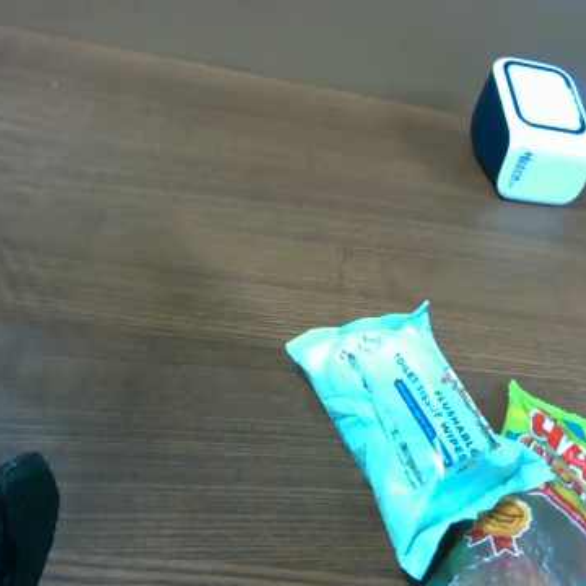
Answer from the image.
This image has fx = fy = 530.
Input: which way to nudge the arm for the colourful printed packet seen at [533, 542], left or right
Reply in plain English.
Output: From the hand's current position, the colourful printed packet seen at [533, 542] is to the right.
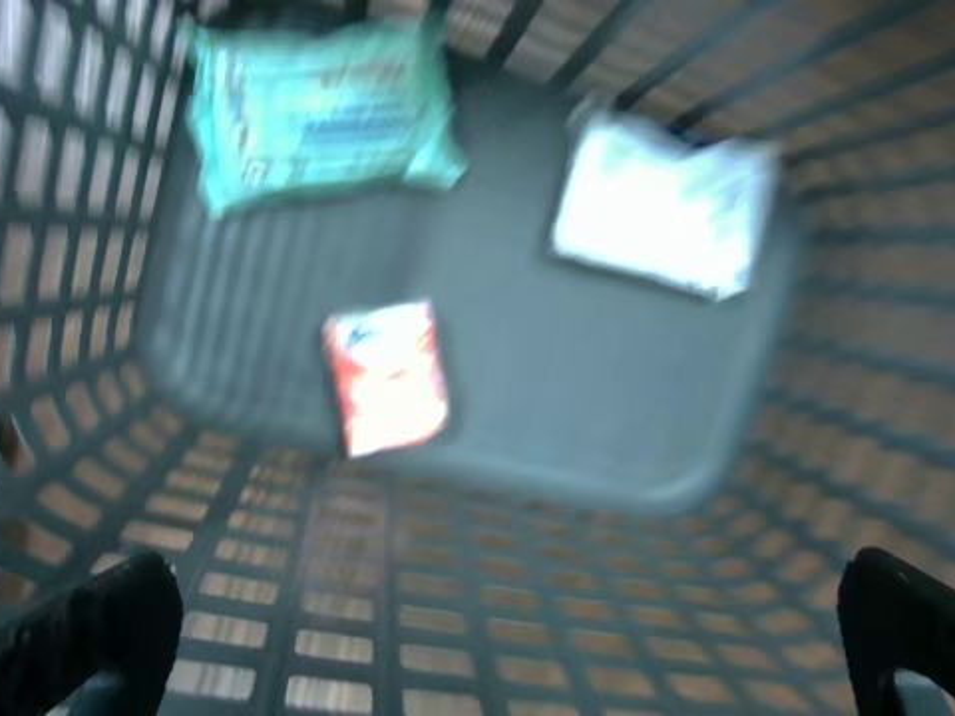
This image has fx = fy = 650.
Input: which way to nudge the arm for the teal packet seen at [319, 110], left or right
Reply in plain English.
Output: From the hand's current position, the teal packet seen at [319, 110] is to the left.
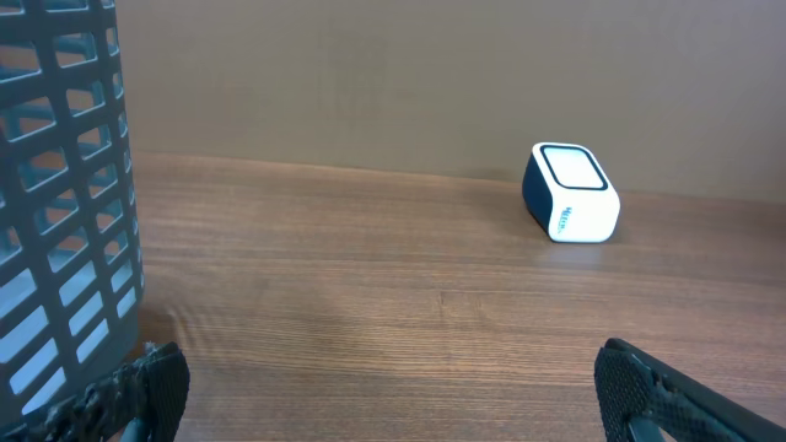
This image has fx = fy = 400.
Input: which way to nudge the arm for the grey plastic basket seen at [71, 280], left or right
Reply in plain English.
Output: From the hand's current position, the grey plastic basket seen at [71, 280] is to the left.
